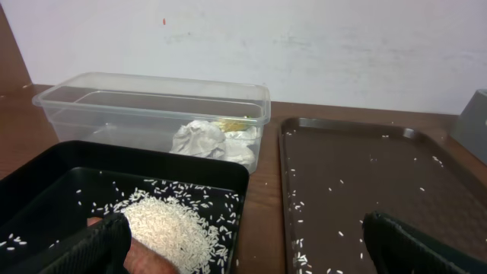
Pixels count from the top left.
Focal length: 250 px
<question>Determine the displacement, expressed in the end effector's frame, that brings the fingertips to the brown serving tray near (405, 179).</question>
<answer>Move 249 mm to the right, 154 mm down and 244 mm forward.</answer>
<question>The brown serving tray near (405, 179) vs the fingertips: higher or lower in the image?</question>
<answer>In the image, the brown serving tray near (405, 179) appears higher than the fingertips.</answer>
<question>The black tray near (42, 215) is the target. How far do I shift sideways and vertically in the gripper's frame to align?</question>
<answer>To center the black tray near (42, 215) on the tool axis, the gripper moves 233 mm to the left and 133 mm down.</answer>
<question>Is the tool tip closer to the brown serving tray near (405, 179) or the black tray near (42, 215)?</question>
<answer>The closer one is the black tray.</answer>
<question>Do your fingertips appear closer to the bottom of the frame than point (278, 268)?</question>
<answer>No.</answer>
